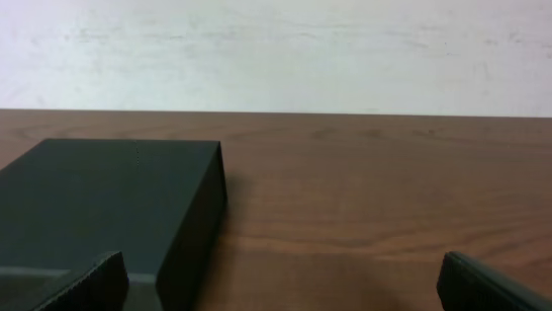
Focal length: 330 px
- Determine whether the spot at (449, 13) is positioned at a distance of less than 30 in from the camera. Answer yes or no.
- Yes.
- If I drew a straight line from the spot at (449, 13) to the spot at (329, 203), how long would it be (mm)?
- 366 mm.
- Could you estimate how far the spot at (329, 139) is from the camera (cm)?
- 52.3 cm.
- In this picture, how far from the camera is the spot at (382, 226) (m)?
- 0.349 m.
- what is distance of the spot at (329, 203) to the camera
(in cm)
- 38.6 cm.
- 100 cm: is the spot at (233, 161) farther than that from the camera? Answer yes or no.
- No.
